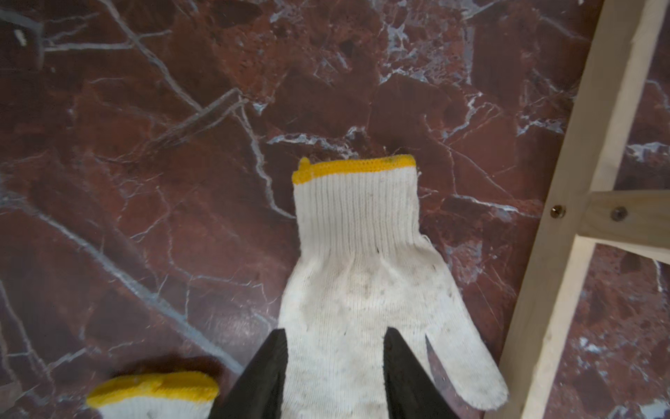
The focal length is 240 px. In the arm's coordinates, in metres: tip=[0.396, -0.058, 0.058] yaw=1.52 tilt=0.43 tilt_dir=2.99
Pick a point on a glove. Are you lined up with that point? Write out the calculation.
Glove: pixel (371, 280)
Spot straight below the gripper: (330, 296)
Offset right in the picture ≈ 0.025 m
Offset up in the picture ≈ 0.009 m
Picture right, in the arm's axes = (cos(yaw), sin(yaw)) = (cos(1.52), sin(1.52)) = (0.051, 0.999)
Picture up, in the arm's axes = (-sin(yaw), cos(yaw)) = (-0.999, 0.051)
Move = offset right × picture right + offset up × picture up = 0.025 × (0.051, 0.999) + 0.009 × (-0.999, 0.051) = (-0.008, 0.025) m
Goal = tip + move = (0.396, -0.058) + (-0.008, 0.025) = (0.388, -0.033) m
Distance to move = √((-0.008)² + 0.025²) = 0.026 m
Lined up (within 0.02 m)? 0.026 ≥ 0.02, so no
